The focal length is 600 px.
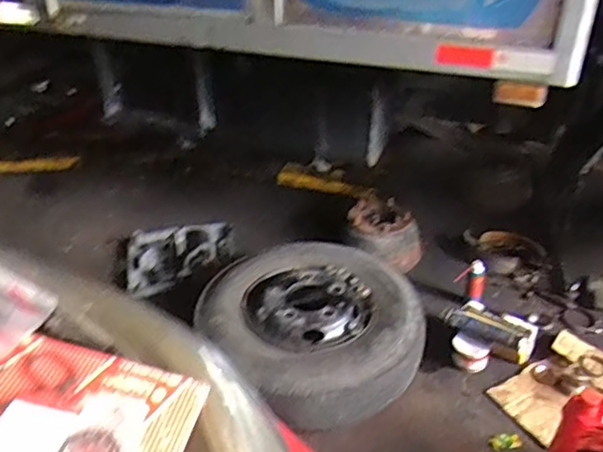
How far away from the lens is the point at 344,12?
5.958 feet

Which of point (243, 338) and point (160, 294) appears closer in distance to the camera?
point (243, 338)

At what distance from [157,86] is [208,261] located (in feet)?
2.437

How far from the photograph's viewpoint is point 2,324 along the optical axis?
26.73 inches

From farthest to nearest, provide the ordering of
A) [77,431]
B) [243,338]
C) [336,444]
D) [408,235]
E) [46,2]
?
[408,235]
[46,2]
[243,338]
[336,444]
[77,431]

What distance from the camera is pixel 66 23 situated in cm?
216.1

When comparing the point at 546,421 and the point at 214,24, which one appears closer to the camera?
the point at 546,421

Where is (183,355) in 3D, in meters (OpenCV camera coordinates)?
(-0.135, 0.148, 0.683)

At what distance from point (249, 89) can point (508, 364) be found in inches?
52.88

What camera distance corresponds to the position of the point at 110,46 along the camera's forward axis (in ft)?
7.479

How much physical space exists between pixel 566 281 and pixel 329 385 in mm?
1128

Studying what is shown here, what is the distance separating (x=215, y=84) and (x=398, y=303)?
1063 millimetres

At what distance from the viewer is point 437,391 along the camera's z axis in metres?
1.880

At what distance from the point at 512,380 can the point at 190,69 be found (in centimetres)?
155.6

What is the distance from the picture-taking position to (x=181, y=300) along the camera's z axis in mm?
2442

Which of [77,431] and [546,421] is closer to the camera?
[77,431]

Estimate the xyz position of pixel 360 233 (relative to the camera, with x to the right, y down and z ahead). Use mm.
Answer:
(260, 35, 2655)

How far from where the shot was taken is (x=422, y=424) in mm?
1779

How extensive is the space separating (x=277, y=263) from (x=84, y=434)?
1555mm

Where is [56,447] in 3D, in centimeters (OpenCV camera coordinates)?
(-22.7, 20.5, 55.4)

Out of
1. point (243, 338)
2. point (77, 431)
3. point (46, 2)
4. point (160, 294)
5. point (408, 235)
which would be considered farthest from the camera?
point (408, 235)

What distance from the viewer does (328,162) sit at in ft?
8.442

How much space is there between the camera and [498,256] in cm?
246.0
